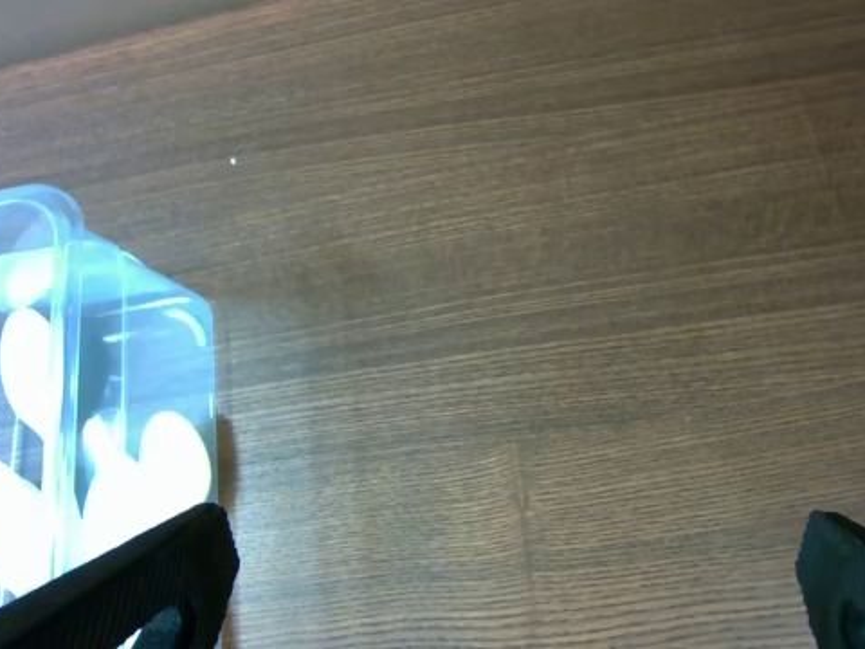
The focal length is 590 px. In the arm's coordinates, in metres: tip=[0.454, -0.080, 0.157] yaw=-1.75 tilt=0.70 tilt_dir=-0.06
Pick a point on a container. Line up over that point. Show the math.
Container: at (78, 334)
Where the gripper would land: (552, 502)
Offset right in the picture ≈ -0.225 m
Offset up in the picture ≈ 0.074 m
Picture right, in the arm's axes = (cos(yaw), sin(yaw)) = (cos(-1.75), sin(-1.75)) = (-0.178, -0.984)
Picture up, in the arm's axes = (-sin(yaw), cos(yaw)) = (0.984, -0.178)
Move = offset right × picture right + offset up × picture up = -0.225 × (-0.178, -0.984) + 0.074 × (0.984, -0.178) = (0.113, 0.208) m
Target = tip + move = (0.454, -0.080) + (0.113, 0.208) = (0.567, 0.128) m
Distance to move = √(0.113² + 0.208²) = 0.237 m
Lined up already (within 0.02 m)? 0.237 ≥ 0.02, so no
